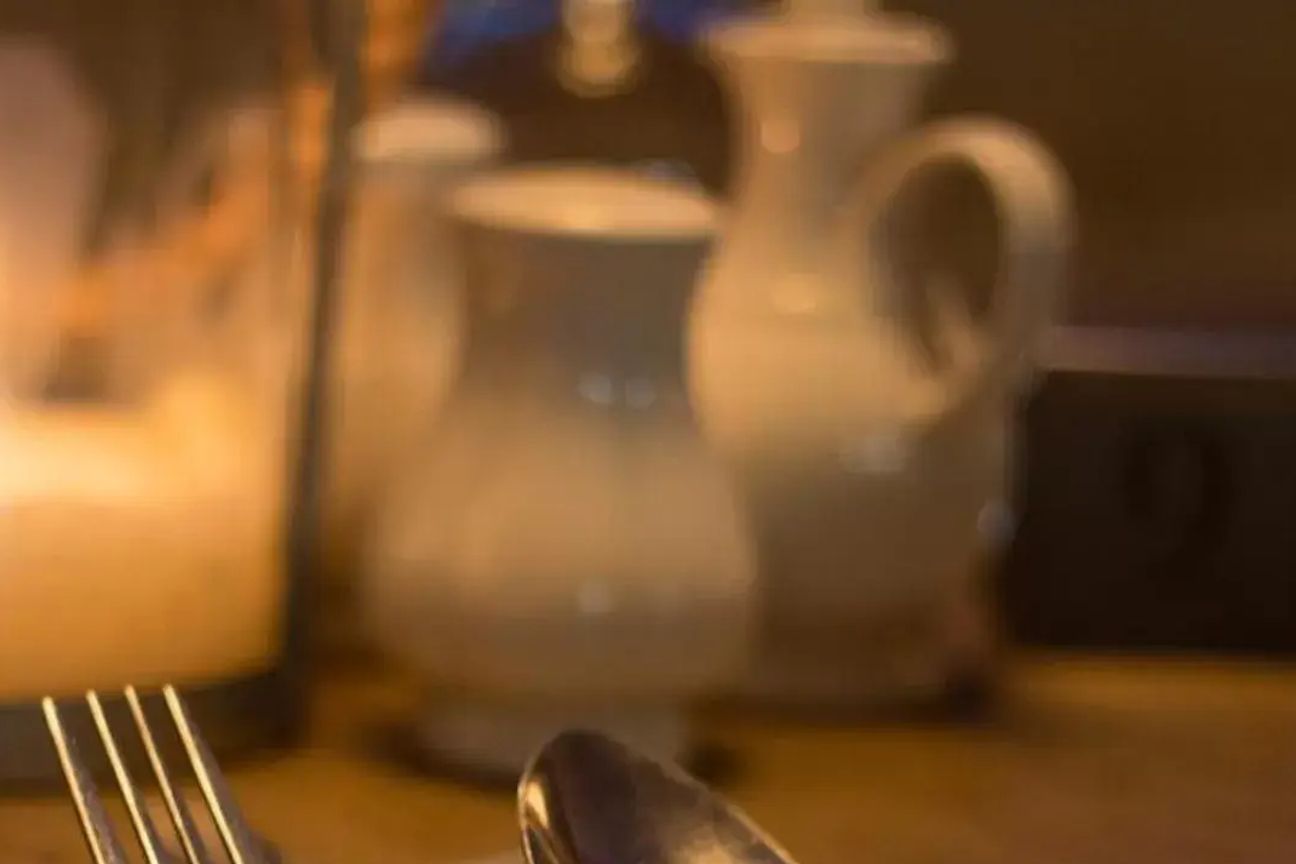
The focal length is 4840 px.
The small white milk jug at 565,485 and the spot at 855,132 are 11 centimeters apart.
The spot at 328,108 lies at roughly 75 centimeters from the camera.
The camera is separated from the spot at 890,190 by 79 centimeters.
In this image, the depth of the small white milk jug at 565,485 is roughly 73 centimeters.
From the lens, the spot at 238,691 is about 75 centimeters away.
